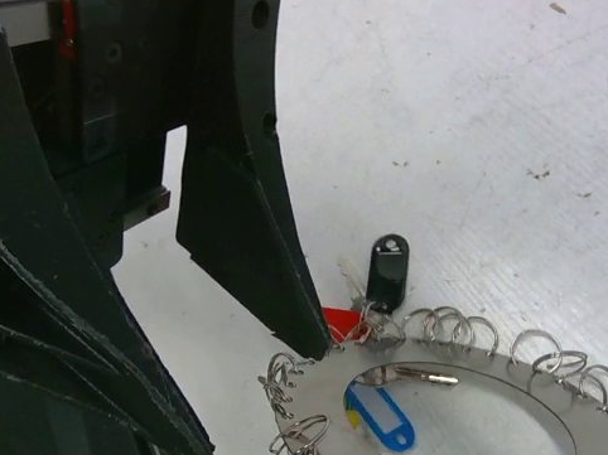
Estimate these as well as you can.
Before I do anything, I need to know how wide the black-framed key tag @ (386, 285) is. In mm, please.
Best guess: 19 millimeters.
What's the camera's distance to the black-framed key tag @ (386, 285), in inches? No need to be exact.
Approximately 10 inches.
